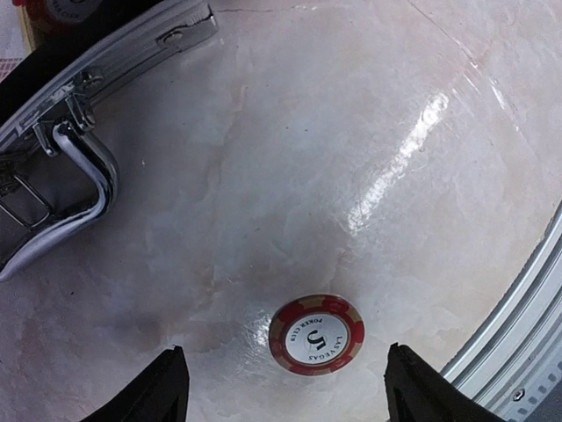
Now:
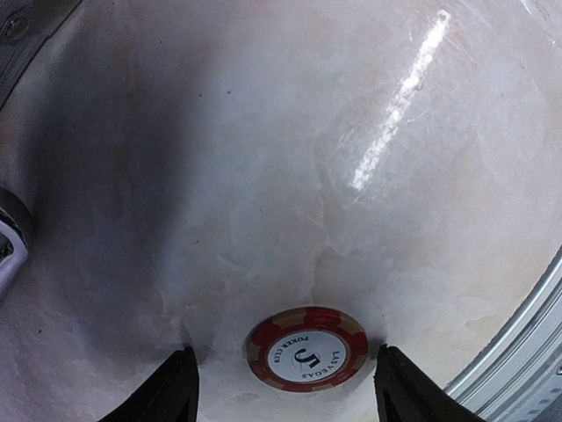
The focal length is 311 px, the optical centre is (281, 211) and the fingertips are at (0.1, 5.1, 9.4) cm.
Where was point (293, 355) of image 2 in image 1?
[306, 336]
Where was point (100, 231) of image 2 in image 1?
[178, 208]
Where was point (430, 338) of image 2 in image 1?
[410, 339]
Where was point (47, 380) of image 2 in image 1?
[54, 346]
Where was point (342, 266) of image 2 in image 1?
[355, 265]
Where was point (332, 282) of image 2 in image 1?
[346, 277]
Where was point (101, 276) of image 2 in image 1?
[164, 246]
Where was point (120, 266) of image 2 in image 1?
[186, 240]
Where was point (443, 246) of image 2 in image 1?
[426, 262]
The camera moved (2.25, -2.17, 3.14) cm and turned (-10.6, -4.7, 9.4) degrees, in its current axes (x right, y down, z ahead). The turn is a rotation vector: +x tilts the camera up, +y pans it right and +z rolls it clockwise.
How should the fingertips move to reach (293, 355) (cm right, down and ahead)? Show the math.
Match in image 1: (306, 336)
Lens distortion: significant, but it mostly cancels in the depth
With the camera's turn undone = (306, 336) rotated by (10.6, 4.7, -9.4) degrees = (345, 267)
Disparity in y = 267 - 355 = -88 px
Pixels from centre = 267 - 211 = 56 px
Depth = (focal length * move down - pixels from centre * move ahead) / disparity = (311 * (-2.17) - 56 * 3.14) / (-88) = (-674.87 - 175.84) / (-88) = -850.71 / (-88) = 9.7 cm
Right of the camera: about 0.4 cm
Down from the camera: about 4.8 cm
From the fingertips = (right, down, depth) - fingertips = (0.4, 4.8, 9.7) - (0.1, 5.1, 9.4) = (0.3, -0.3, 0.3) cm
Between the fingers? yes
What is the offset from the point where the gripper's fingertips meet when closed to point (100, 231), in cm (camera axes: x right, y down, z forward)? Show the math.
Match in image 1: (178, 208)
Lens distortion: too large to triangulate
Depth by eye: about 7.9 cm
Right of the camera: about -5.2 cm
Down from the camera: about 0.6 cm
From the fingertips = (right, down, depth) - fingertips = (-5.2, 0.6, 7.9) - (0.1, 5.1, 9.4) = (-5.3, -4.5, -1.5) cm
Between the fingers? no
